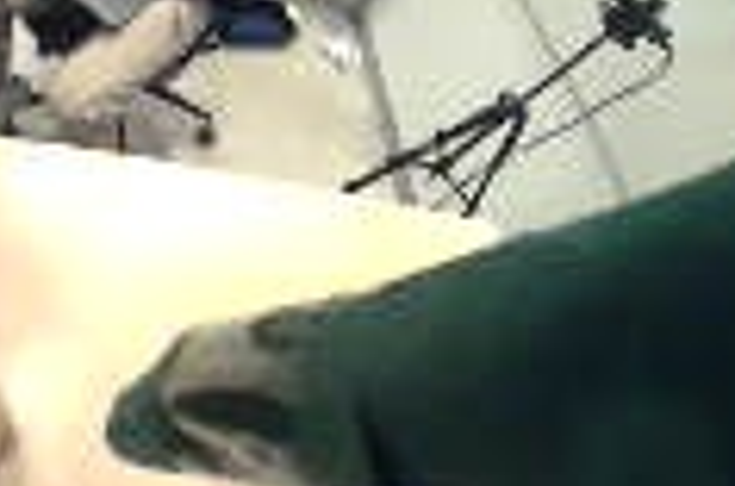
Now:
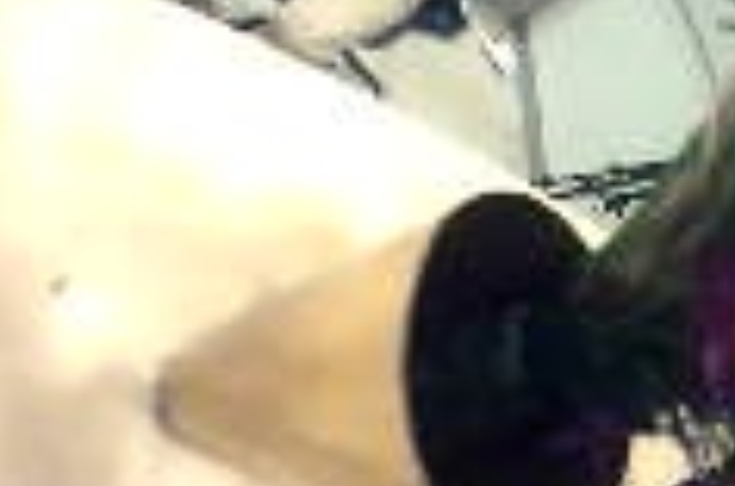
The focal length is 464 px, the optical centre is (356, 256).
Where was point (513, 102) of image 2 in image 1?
[360, 92]
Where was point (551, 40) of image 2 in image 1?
[388, 22]
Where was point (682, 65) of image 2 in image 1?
[507, 17]
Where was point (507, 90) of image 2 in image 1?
[352, 81]
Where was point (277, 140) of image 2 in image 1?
out of view
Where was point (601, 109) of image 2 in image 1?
[440, 78]
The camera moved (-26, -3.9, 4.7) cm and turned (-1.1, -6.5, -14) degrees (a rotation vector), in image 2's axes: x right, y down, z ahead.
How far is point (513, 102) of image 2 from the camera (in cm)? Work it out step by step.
Same point in image 1: (360, 92)
Lens distortion: too large to triangulate
Estimated depth ~ 200.5 cm
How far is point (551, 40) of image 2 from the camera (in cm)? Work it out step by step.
Same point in image 1: (388, 22)
Lens distortion: too large to triangulate
Estimated depth ~ 196.3 cm
